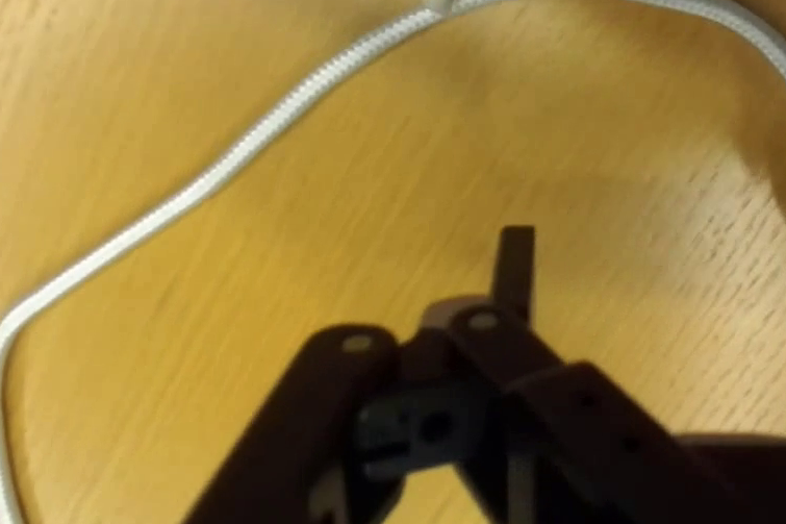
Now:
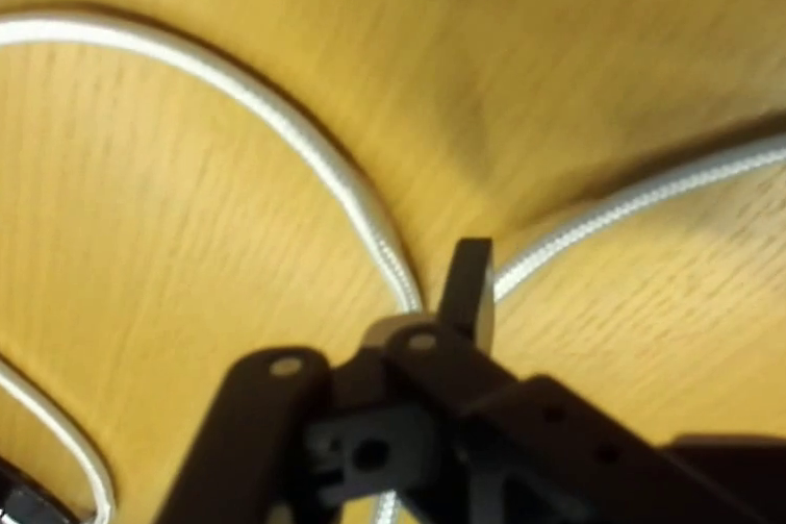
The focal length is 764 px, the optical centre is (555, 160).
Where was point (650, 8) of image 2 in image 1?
[622, 117]
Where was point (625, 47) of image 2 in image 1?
[605, 148]
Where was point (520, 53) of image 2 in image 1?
[527, 160]
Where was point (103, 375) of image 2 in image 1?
out of view
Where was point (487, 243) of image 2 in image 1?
on the gripper
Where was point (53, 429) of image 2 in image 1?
out of view
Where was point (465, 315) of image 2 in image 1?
on the gripper
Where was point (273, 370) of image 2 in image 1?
on the gripper
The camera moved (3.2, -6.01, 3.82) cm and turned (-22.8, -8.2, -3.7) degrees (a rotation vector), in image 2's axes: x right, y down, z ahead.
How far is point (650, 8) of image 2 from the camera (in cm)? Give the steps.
Same point in image 1: (622, 117)
Lens distortion: small
With the camera's turn undone = (622, 117) rotated by (22.8, 8.2, 3.7) degrees = (764, -210)
Shift in y = -210 - 8 = -218 px
Pixels from centre = -210 - 160 = -370 px
Depth = (focal length * move down - pixels from centre * move ahead) / shift = (764 * (-6.01) - (-370) * 3.82) / (-218) = (-4591.64 - (-1413.4)) / (-218) = -3178.24 / (-218) = 14.6 cm
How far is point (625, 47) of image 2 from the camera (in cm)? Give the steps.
Same point in image 1: (605, 148)
Lens distortion: small
With the camera's turn undone = (605, 148) rotated by (22.8, 8.2, 3.7) degrees = (739, -172)
Shift in y = -172 - 47 = -219 px
Pixels from centre = -172 - 160 = -332 px
Depth = (focal length * move down - pixels from centre * move ahead) / shift = (764 * (-6.01) - (-332) * 3.82) / (-219) = (-4591.64 - (-1268.24)) / (-219) = -3323.4 / (-219) = 15.2 cm
